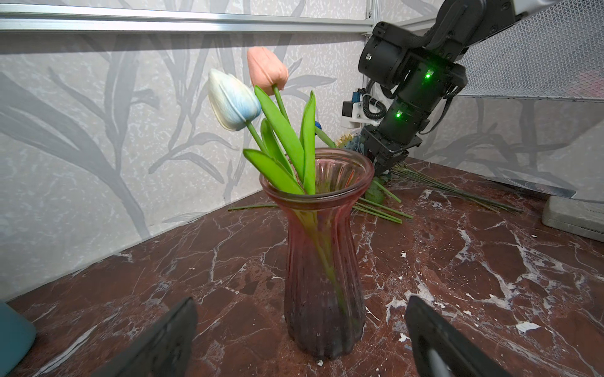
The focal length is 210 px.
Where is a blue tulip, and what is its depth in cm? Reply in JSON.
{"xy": [233, 101], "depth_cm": 15.7}
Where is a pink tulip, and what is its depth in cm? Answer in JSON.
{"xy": [269, 73], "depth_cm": 18.4}
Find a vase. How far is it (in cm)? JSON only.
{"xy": [324, 303], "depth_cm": 21.6}
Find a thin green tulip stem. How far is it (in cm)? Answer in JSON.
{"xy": [282, 109], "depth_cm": 20.0}
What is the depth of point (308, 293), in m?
0.21
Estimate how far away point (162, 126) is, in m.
0.47
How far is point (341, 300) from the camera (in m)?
0.22
